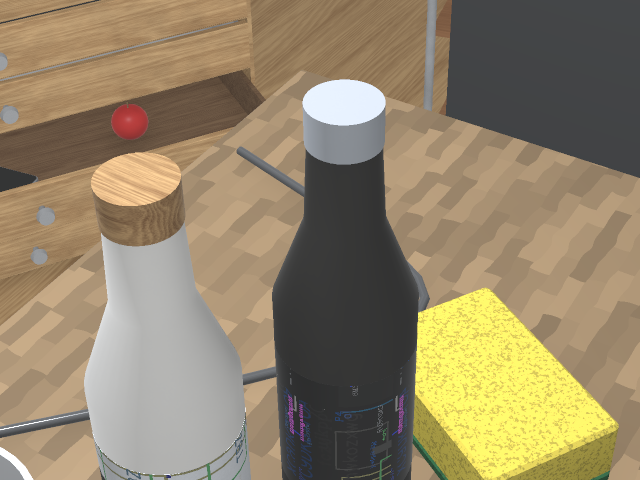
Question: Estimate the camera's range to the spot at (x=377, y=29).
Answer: 2.737 metres

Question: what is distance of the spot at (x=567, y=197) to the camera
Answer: 0.784 metres

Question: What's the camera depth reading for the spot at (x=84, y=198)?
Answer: 1.905 metres

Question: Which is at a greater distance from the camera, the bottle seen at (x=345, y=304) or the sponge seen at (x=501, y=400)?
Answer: the sponge

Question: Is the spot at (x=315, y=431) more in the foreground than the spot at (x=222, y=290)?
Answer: yes

